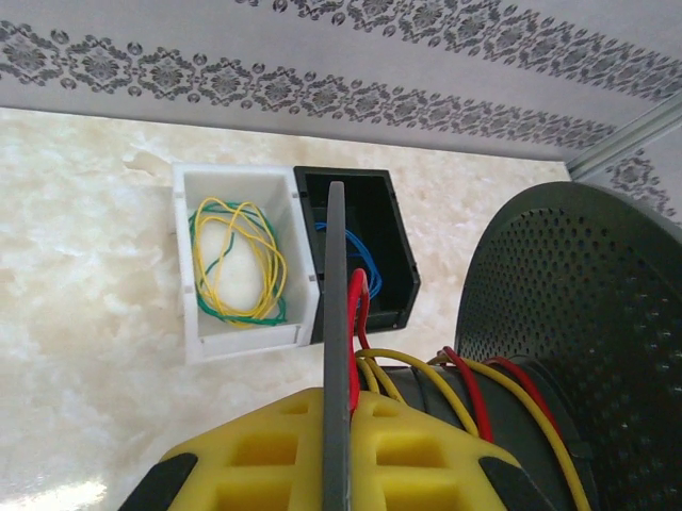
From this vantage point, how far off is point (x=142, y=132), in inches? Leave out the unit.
18.4
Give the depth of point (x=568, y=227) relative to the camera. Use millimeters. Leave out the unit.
106
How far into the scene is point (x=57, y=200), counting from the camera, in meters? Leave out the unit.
0.407
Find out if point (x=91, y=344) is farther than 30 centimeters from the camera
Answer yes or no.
Yes
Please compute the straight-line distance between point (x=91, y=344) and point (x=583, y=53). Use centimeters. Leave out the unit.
65.3
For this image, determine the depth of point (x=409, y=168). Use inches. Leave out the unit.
24.5
